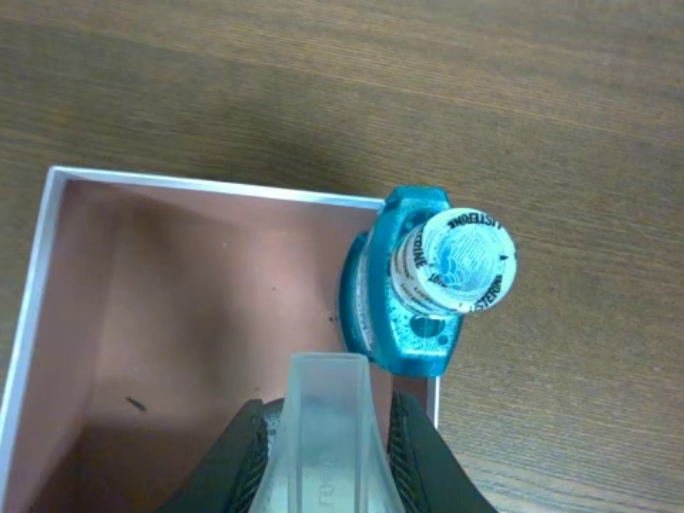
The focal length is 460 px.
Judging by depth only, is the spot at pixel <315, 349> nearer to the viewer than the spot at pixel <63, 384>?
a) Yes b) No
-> b)
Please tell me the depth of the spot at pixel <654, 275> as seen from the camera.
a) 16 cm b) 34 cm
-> b)
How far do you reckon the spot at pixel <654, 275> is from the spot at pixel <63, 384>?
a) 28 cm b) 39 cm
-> b)
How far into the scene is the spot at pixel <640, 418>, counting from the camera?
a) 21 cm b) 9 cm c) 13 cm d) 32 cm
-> d)
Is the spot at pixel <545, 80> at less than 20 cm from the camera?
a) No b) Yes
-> a)
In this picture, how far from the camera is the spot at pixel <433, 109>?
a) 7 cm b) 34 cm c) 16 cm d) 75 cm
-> b)
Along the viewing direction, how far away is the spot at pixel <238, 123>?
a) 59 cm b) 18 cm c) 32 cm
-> c)
